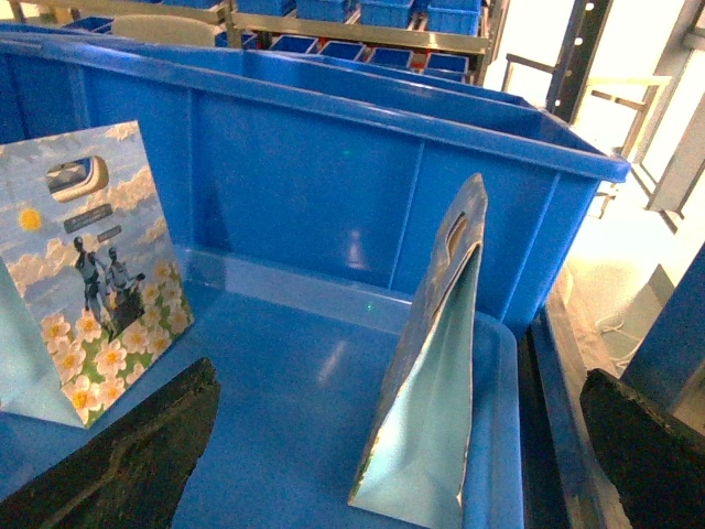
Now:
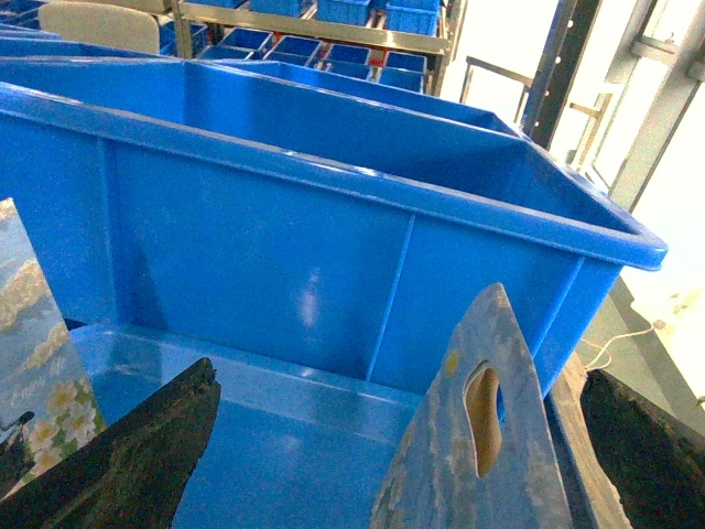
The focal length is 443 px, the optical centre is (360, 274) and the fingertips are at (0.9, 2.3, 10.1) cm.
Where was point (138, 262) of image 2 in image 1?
[212, 200]
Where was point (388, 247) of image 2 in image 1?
[404, 170]
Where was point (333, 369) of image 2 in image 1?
[360, 279]
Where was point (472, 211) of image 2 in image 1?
[470, 136]
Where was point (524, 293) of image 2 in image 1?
[515, 207]
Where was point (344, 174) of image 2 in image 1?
[369, 110]
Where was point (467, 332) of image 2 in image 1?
[453, 206]
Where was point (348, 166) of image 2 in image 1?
[373, 105]
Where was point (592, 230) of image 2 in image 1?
[564, 150]
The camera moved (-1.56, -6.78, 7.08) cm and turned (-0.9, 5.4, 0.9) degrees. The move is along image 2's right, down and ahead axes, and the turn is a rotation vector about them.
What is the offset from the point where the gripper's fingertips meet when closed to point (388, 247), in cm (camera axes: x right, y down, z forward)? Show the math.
Same point in image 1: (404, 170)
Lens distortion: small
Without the rotation = (404, 170) rotated by (0.9, -5.4, -0.9) degrees = (361, 163)
Disparity in y = 163 − 247 = -84 px
Pixels from centre = 163 − 274 = -111 px
Depth = (focal length × move down − pixels from centre × move ahead) / disparity = (443 × (-6.78) − (-111) × 7.08) / (-84) = (-3003.54 − (-785.88)) / (-84) = -2217.66 / (-84) = 26.4 cm
Right of the camera = (x − centre x) × depth / focal length = (388 − 360) × 26.4 / 443 = 1.7 cm
Down from the camera = (y − centre y) × depth / focal length = (247 − 274) × 26.4 / 443 = -1.6 cm
From the fingertips = (right, down, depth) − fingertips = (1.7, -1.6, 26.4) − (0.9, 2.3, 10.1) = (0.8, -3.9, 16.3) cm
Between the fingers? no
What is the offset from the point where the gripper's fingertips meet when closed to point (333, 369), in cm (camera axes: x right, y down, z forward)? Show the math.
Same point in image 1: (360, 279)
Lens distortion: small
Without the rotation = (360, 279) rotated by (0.9, -5.4, -0.9) degrees = (318, 272)
Disparity in y = 272 − 369 = -97 px
Pixels from centre = 272 − 274 = -2 px
Depth = (focal length × move down − pixels from centre × move ahead) / disparity = (443 × (-6.78) − (-2) × 7.08) / (-97) = (-3003.54 − (-14.16)) / (-97) = -2989.38 / (-97) = 30.8 cm
Right of the camera = (x − centre x) × depth / focal length = (333 − 360) × 30.8 / 443 = -1.9 cm
Down from the camera = (y − centre y) × depth / focal length = (369 − 274) × 30.8 / 443 = 6.6 cm
From the fingertips = (right, down, depth) − fingertips = (-1.9, 6.6, 30.8) − (0.9, 2.3, 10.1) = (-2.8, 4.3, 20.7) cm
Between the fingers? no
